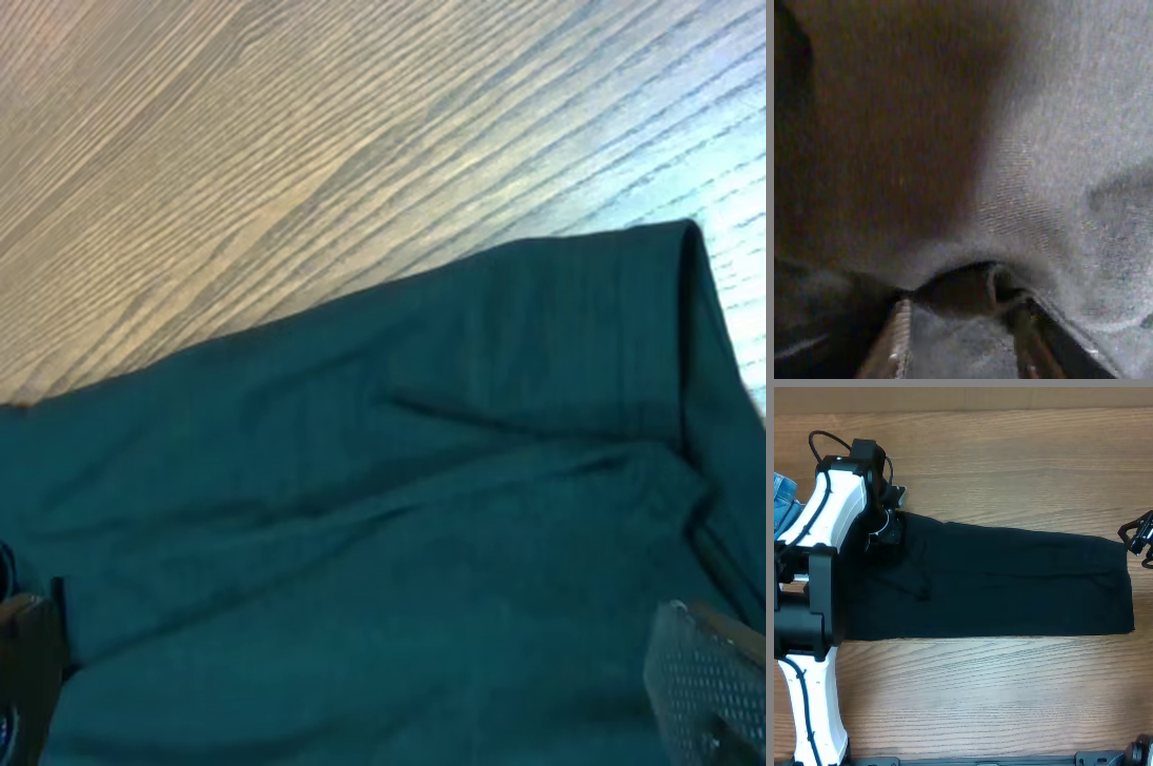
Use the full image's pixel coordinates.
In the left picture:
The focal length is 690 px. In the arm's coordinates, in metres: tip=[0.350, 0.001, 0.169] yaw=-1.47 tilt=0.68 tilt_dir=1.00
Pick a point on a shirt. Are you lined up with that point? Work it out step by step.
Shirt: pixel (381, 445)
Going straight down, the gripper lands at: (620, 470)
Error right in the image ≈ -0.099 m
Error up in the image ≈ 0.001 m
Image right, in the arm's axes = (cos(yaw), sin(yaw)) = (cos(-1.47), sin(-1.47)) = (0.101, -0.995)
Image up, in the arm's axes = (-sin(yaw), cos(yaw)) = (0.995, 0.101)
Move = error right × image right + error up × image up = -0.099 × (0.101, -0.995) + 0.001 × (0.995, 0.101) = (-0.009, 0.099) m
Goal = tip + move = (0.350, 0.001) + (-0.009, 0.099) = (0.341, 0.100) m
Length of the move = √((-0.009)² + 0.099²) = 0.099 m
Lined up (within 0.02 m)? 0.099 ≥ 0.02, so no
